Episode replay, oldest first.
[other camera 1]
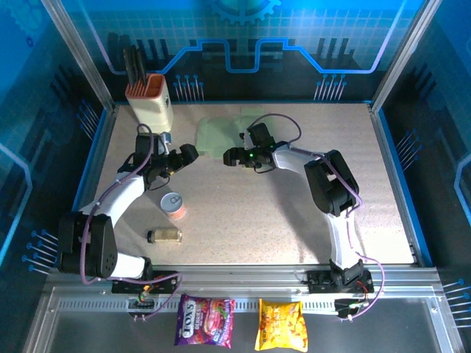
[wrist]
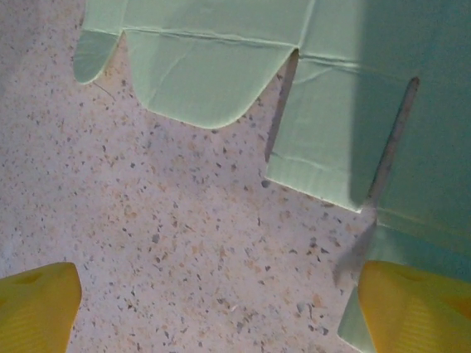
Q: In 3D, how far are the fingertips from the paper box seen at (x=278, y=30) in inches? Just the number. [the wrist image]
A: 3.6
